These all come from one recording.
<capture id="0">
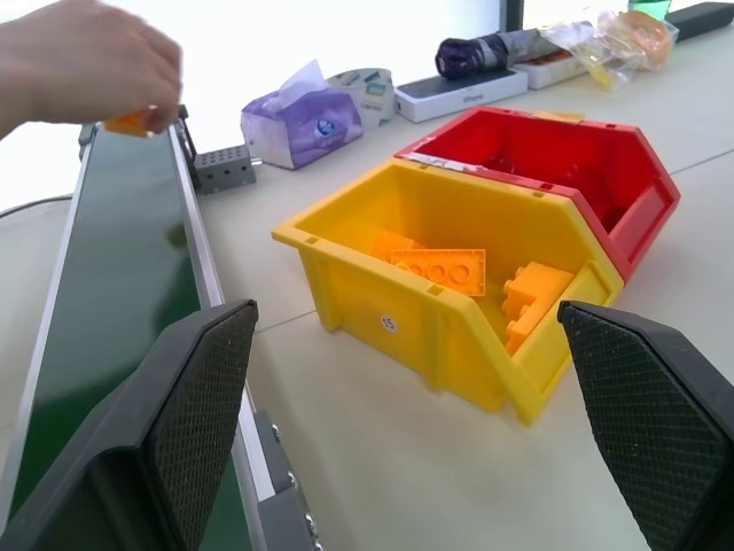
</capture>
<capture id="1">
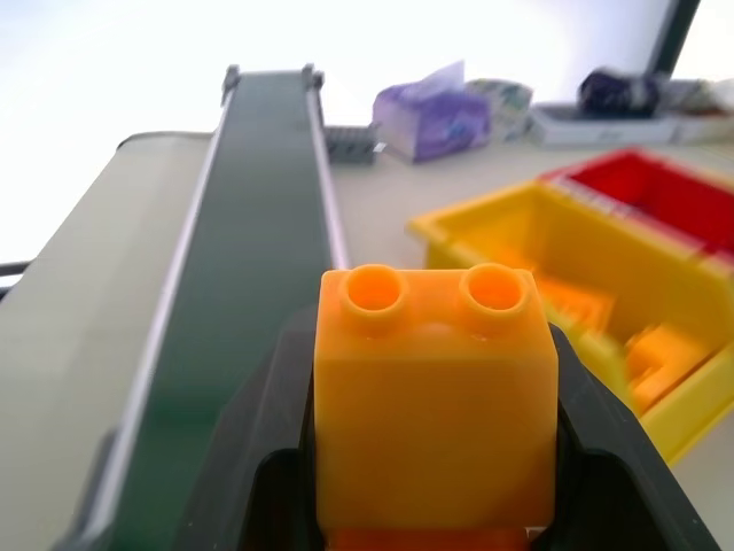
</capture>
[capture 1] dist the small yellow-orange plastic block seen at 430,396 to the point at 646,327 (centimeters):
27.0
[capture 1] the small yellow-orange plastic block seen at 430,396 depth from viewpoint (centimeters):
6.1
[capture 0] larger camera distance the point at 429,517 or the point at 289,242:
point at 289,242
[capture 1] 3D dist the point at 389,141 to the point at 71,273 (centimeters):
36.5
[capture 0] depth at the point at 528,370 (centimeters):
20.7
